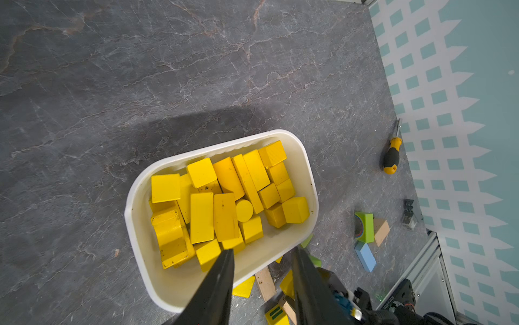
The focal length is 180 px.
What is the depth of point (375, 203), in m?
0.466
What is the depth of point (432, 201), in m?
0.575
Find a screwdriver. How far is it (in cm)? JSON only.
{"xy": [392, 158], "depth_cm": 47.9}
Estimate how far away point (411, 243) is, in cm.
52.7
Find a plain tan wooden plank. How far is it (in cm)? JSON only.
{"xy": [263, 279], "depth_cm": 29.8}
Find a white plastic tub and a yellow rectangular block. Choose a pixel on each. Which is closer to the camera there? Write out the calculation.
White plastic tub: pixel (172, 285), depth ≈ 21.6 cm
Yellow rectangular block: pixel (202, 217), depth ≈ 24.4 cm
Comparison: 21.6 < 24.4
Answer: white plastic tub
